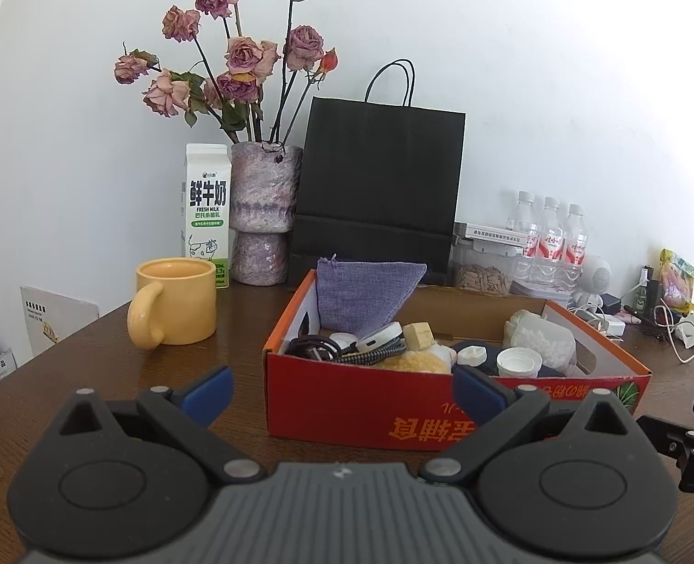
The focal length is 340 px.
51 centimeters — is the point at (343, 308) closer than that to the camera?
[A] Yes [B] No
A
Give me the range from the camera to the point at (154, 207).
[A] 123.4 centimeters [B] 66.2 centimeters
B
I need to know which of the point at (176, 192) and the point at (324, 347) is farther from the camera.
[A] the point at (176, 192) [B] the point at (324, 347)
A
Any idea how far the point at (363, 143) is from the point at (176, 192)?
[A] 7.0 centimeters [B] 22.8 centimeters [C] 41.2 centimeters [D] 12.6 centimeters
C
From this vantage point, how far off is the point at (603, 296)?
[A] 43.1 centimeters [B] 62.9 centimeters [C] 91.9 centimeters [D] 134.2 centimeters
B
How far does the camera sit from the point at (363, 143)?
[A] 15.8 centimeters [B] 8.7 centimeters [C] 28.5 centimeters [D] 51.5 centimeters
D
